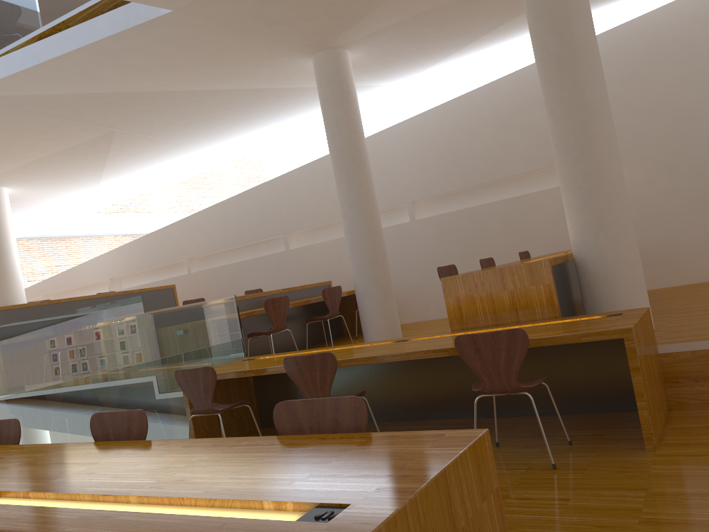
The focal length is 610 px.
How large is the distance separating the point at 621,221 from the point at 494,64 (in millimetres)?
4308

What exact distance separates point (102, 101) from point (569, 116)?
572 cm

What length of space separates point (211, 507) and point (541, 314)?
2928mm

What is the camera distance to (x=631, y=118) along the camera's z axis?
6.93m

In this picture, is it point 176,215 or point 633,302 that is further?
point 176,215

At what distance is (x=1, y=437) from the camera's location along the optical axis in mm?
3213

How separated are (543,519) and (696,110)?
5737mm

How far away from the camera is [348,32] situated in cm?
634

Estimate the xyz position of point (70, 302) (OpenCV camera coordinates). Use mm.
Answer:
(-3823, 490, 8280)

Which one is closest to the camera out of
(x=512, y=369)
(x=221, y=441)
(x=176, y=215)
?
(x=221, y=441)

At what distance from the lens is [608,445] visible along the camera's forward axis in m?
3.15

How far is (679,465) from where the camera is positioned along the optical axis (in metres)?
2.72

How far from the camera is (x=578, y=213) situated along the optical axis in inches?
166

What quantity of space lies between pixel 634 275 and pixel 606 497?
2016 millimetres

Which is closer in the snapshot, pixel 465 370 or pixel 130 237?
pixel 465 370

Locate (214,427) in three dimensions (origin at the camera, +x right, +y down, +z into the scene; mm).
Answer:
(-1085, 1252, 4776)

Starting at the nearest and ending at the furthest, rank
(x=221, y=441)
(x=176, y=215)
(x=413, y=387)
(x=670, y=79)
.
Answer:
(x=221, y=441) → (x=413, y=387) → (x=670, y=79) → (x=176, y=215)

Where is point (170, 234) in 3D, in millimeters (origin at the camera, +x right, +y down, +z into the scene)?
(-3259, -558, 10884)

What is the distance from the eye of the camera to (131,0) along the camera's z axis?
5001 mm

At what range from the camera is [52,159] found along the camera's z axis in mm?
9473

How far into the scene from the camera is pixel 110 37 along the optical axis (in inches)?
226

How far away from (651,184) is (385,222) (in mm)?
3529
